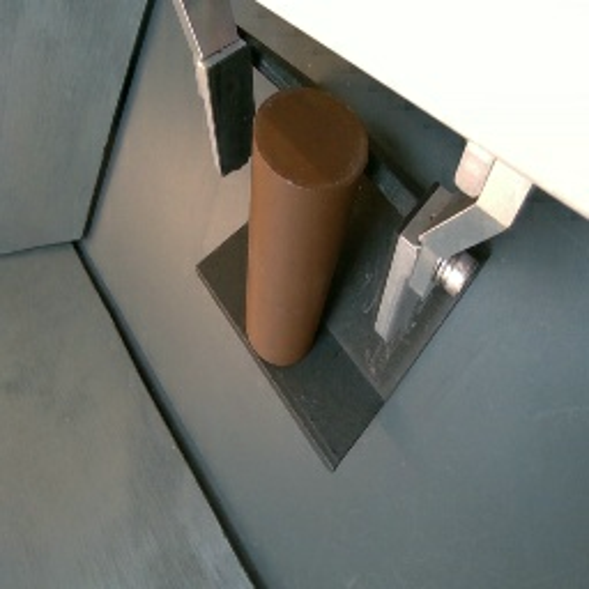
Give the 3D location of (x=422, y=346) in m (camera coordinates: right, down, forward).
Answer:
(0.068, 0.020, 0.181)

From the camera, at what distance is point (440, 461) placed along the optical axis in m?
0.187

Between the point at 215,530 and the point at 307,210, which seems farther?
the point at 215,530

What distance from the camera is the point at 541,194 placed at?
0.155 m

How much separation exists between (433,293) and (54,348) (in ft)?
1.038

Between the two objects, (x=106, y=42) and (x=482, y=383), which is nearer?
(x=482, y=383)

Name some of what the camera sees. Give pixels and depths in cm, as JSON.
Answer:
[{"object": "peg", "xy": [300, 226], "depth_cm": 12.3}]

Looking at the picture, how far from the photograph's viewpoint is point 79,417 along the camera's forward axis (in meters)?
0.296

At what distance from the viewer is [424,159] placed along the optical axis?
180 mm

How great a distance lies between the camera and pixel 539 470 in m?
0.163

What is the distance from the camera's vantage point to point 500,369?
169 mm

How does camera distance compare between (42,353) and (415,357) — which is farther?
(42,353)

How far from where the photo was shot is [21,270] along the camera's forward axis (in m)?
0.347

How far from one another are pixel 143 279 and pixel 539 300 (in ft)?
0.917

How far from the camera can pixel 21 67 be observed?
283mm

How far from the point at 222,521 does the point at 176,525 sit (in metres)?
0.035

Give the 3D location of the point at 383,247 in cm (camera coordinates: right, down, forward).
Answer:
(5.0, -1.8, 18.7)

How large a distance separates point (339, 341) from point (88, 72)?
25.8 centimetres
